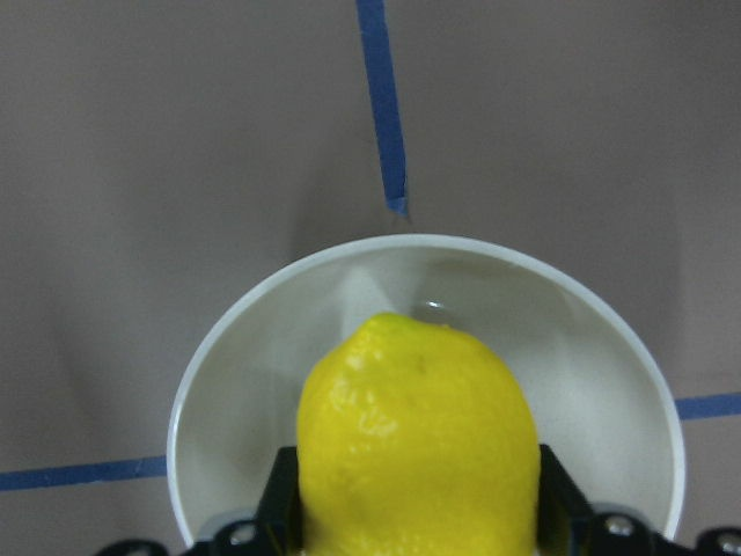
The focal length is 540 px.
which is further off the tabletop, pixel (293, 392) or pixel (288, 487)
pixel (288, 487)
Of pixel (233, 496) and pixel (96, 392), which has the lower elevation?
pixel (96, 392)
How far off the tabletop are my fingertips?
6.7 centimetres
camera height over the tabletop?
21.0 centimetres
